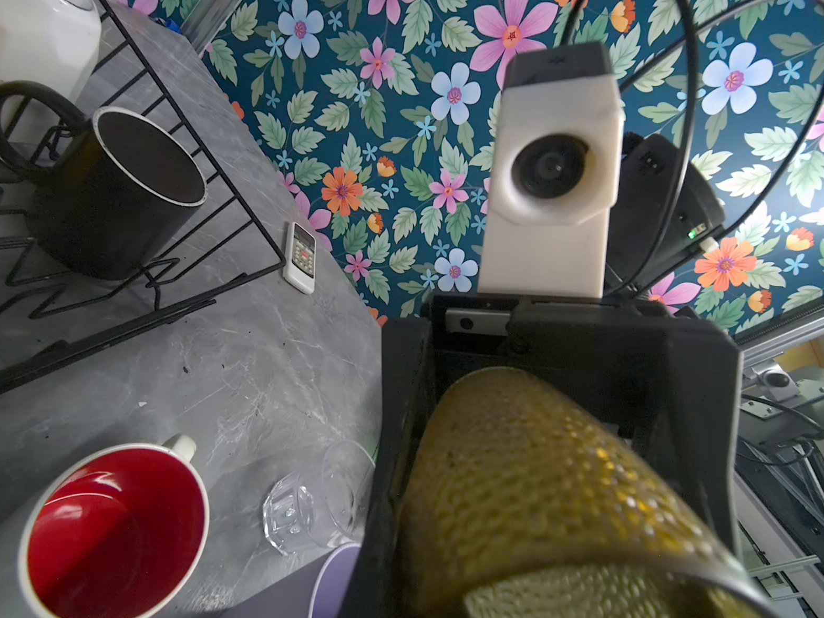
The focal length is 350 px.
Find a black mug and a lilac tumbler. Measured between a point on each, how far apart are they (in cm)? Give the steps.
Black mug: at (119, 193), depth ≈ 23.7 cm
Lilac tumbler: at (301, 603), depth ≈ 20.5 cm
Gap across the image ≈ 26.9 cm
Depth gap = 23.7 - 20.5 = 3.2 cm
Total distance = √(gap across the image² + depth gap²) = √(26.9² + 3.2²) = 27.1 cm
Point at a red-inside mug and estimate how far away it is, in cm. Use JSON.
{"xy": [91, 557], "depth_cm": 22.3}
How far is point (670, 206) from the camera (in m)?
0.166
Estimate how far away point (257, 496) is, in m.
0.341
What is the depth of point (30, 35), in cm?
23.4
